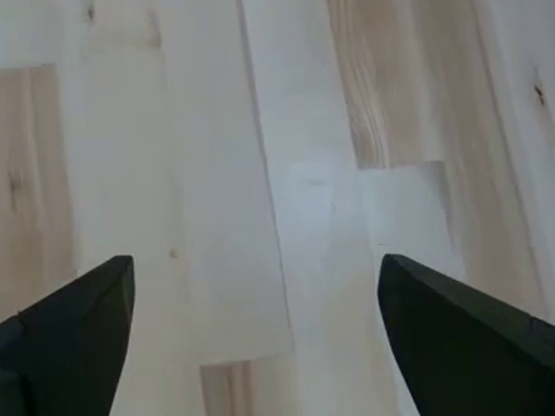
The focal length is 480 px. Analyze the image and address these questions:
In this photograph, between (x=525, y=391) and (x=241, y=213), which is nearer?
(x=525, y=391)

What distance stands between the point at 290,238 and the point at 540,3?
0.615 ft

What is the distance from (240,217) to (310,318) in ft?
0.186

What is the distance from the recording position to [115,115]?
0.227 m

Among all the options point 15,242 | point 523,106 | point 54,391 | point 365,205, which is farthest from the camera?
point 523,106

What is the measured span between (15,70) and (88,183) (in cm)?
6.8

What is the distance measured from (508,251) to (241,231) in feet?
0.426

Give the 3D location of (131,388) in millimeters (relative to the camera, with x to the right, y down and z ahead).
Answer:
(-65, 81, 211)

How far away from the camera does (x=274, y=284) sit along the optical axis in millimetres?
229

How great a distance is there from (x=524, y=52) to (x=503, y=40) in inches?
0.49

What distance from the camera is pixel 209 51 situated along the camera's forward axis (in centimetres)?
24.0

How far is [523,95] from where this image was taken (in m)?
0.264

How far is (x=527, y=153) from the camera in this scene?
0.260 meters

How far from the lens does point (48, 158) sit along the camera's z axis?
21.9 cm

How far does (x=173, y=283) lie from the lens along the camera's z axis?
0.221m

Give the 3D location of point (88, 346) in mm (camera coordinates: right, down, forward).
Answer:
(-30, 22, 75)

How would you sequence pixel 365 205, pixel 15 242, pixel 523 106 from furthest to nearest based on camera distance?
1. pixel 523 106
2. pixel 365 205
3. pixel 15 242

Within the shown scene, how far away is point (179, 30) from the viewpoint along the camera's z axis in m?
0.239

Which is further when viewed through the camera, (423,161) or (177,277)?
(423,161)

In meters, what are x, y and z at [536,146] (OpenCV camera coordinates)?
(0.129, -0.031, 0.261)

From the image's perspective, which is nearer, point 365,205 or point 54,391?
point 54,391

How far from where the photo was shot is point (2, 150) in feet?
0.707

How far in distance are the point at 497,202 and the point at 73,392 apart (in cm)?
23.1
